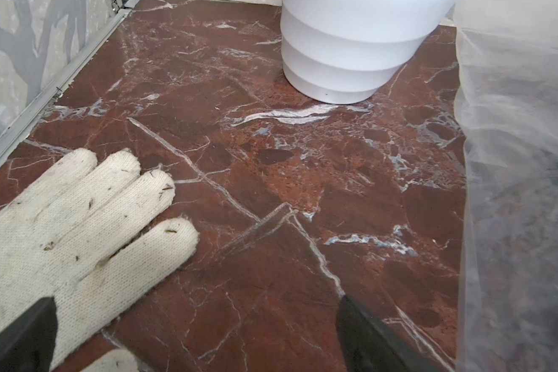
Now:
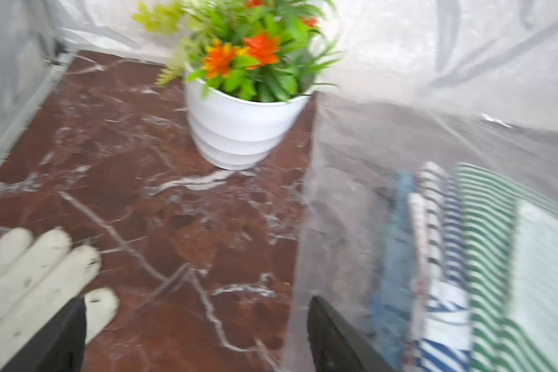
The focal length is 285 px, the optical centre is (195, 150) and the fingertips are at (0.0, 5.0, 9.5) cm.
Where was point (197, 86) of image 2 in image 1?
out of view
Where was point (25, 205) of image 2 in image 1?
[90, 129]
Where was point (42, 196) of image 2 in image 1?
[108, 121]
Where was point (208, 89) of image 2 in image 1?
out of view
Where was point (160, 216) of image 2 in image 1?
[246, 149]
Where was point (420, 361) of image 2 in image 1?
out of view
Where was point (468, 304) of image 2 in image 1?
out of view
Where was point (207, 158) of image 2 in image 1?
[302, 88]
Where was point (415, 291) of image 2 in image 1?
out of view
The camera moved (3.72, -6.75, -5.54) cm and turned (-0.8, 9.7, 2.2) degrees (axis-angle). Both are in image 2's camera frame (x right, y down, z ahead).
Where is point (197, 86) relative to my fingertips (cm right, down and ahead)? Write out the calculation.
Same point in image 1: out of view, so can't triangulate
Depth by eye ≈ 23.9 cm
Right of the camera ≈ 0.1 cm
Down from the camera ≈ -5.0 cm
Offset = (right, down, depth) - fingertips = (0.1, -5.0, 23.9) - (0.0, 5.0, 9.5) = (0.1, -10.0, 14.4) cm
Is that point where the fingertips would close? no
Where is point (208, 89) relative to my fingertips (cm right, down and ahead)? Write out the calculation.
Same point in image 1: out of view, so can't triangulate
Depth by eye ≈ 23.1 cm
Right of the camera ≈ 1.0 cm
Down from the camera ≈ -4.6 cm
Offset = (right, down, depth) - fingertips = (1.0, -4.6, 23.1) - (0.0, 5.0, 9.5) = (1.0, -9.6, 13.6) cm
Is that point where the fingertips would close? no
